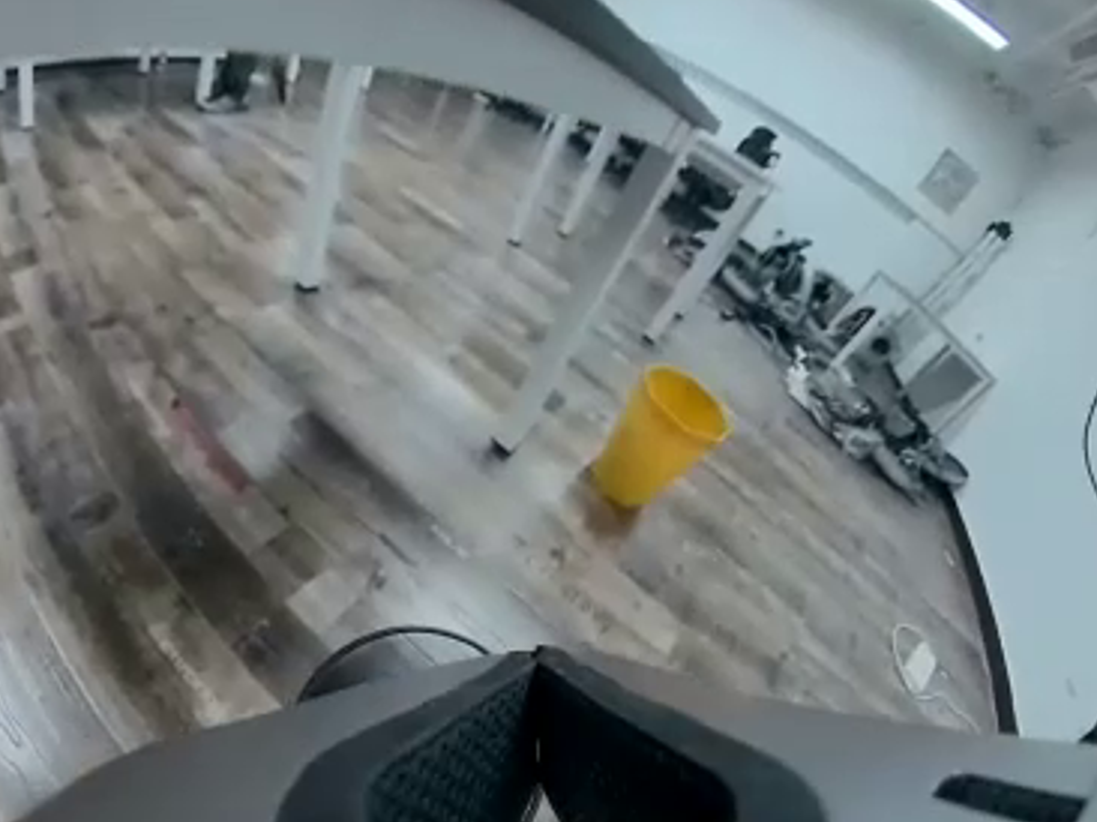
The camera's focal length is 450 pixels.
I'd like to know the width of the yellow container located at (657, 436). Probably around 20.4 cm.
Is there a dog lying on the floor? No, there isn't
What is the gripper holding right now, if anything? Nothing visible
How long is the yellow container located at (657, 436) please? It's about 36.2 cm long.
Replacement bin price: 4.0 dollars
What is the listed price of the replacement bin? 4.0 dollars
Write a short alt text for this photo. A tilted view of a room with a wood-look floor, white-legged tables and a yellow bin.
